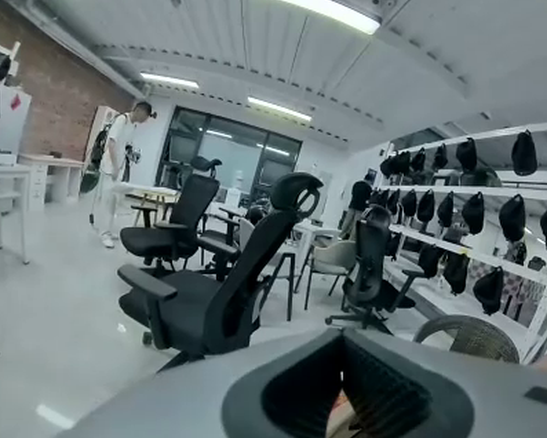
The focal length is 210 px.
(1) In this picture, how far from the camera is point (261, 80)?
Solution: The distance between the lens and point (261, 80) is 3247 mm.
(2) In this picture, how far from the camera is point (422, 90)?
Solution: The distance between the lens and point (422, 90) is 2003 mm.
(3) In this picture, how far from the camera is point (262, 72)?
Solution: The distance between the lens and point (262, 72) is 3146 mm.
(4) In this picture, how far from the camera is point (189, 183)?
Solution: The distance between the lens and point (189, 183) is 1970 mm.
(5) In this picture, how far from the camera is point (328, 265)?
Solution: The distance between the lens and point (328, 265) is 1878 mm.
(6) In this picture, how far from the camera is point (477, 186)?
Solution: The distance between the lens and point (477, 186) is 1020 mm.
